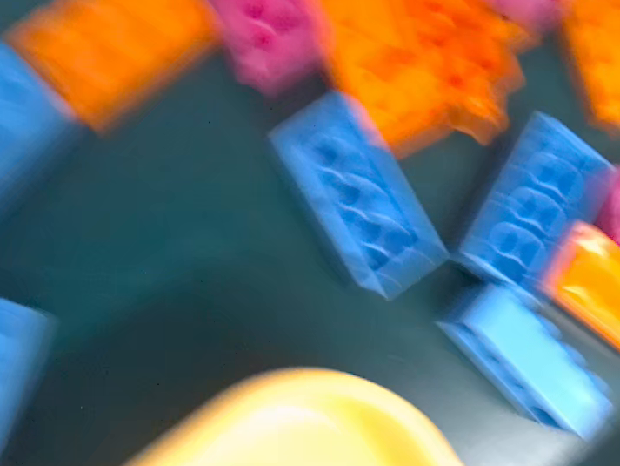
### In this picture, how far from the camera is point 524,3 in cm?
26 cm.

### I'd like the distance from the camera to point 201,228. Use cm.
25 cm.

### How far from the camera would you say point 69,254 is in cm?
24 cm.

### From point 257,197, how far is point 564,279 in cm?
14 cm.

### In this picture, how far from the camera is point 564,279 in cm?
25 cm.

